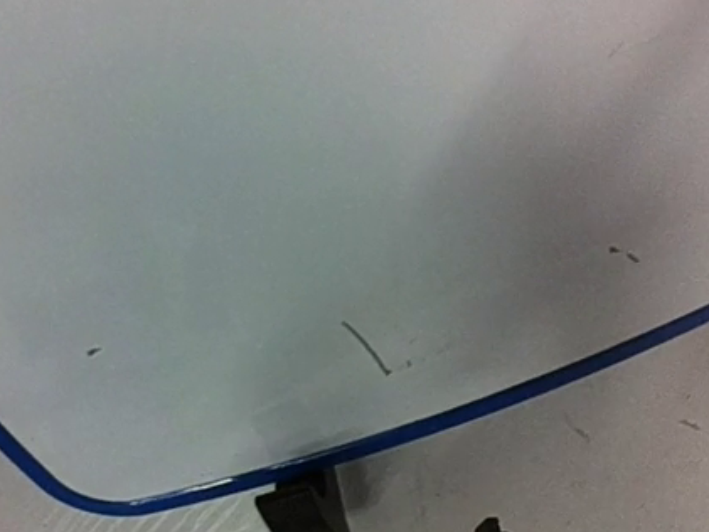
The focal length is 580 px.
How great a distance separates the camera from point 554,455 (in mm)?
151

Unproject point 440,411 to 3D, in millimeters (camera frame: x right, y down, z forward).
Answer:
(24, 39, 153)

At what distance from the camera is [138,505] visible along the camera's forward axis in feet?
0.514

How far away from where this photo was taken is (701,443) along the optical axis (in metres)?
0.146

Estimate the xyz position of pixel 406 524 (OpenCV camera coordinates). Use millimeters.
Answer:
(15, 71, 150)

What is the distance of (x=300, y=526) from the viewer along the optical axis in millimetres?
134

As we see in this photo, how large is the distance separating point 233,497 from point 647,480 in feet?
0.396

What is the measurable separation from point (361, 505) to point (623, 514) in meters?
0.076

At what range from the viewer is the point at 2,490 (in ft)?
0.538

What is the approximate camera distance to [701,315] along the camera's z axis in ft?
0.502

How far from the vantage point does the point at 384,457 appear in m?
0.157

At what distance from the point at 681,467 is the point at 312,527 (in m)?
0.107

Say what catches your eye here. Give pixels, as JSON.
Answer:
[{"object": "short dark stroke", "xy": [366, 345]}]

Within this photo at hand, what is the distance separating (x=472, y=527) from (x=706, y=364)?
85 mm

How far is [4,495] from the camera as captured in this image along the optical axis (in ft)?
0.536
